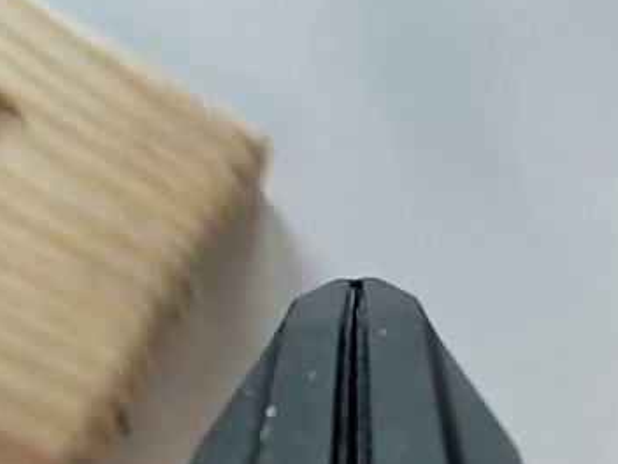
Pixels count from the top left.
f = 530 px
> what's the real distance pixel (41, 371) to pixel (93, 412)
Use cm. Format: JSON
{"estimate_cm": 0.9}
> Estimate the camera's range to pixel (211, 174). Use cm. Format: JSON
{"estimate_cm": 9.2}
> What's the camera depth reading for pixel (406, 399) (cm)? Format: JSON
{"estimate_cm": 6.3}
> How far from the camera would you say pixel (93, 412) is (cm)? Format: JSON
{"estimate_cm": 7.4}
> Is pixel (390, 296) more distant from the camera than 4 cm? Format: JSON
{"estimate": true}
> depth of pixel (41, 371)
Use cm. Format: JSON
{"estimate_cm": 7.5}
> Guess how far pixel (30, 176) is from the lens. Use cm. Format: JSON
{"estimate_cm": 8.5}
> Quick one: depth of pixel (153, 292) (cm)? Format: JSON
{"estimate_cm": 8.2}
